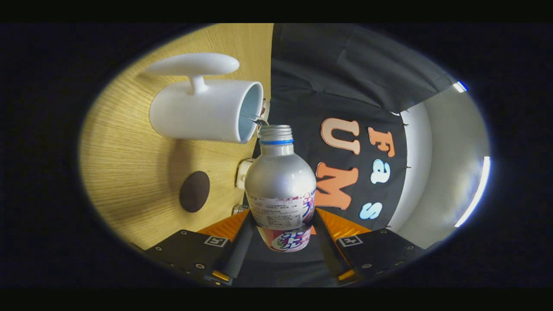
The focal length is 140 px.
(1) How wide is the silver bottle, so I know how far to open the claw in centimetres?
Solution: Probably around 5.8cm.
